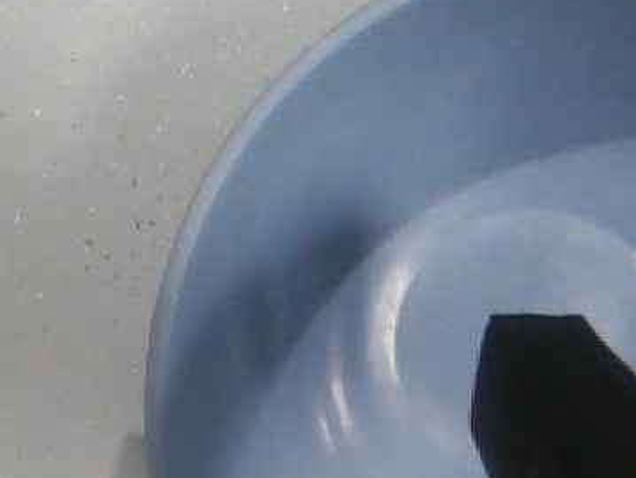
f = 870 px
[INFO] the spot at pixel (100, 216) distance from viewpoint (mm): 188
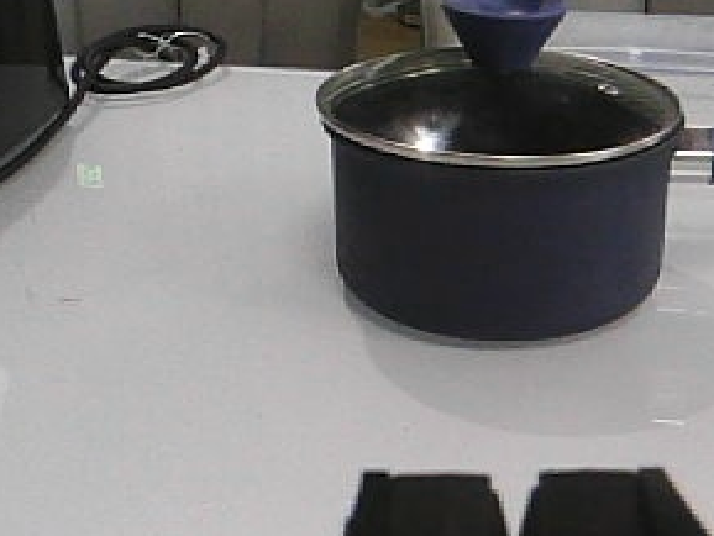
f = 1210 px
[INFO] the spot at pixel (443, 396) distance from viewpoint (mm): 498
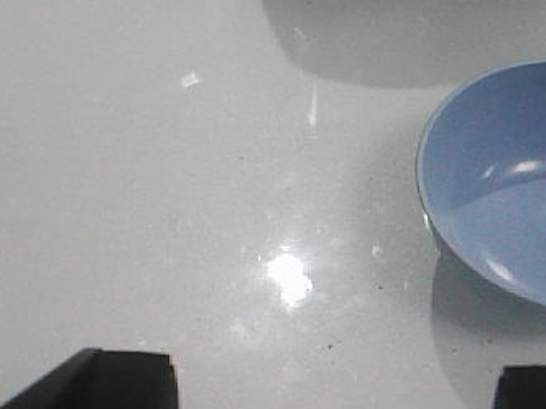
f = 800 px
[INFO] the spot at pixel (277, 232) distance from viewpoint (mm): 399
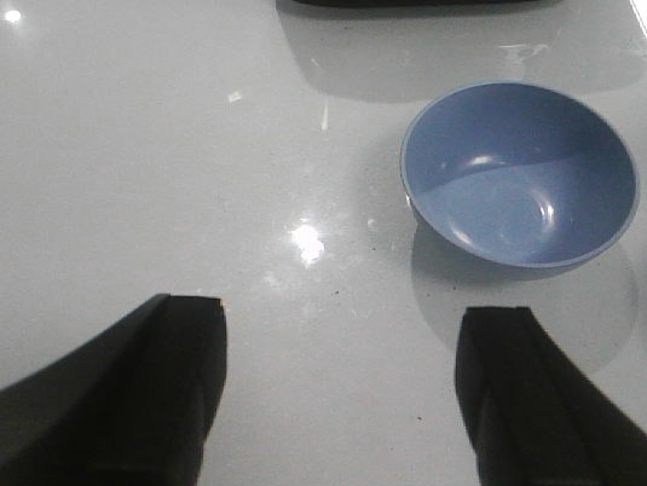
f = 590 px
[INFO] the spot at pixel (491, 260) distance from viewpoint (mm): 310
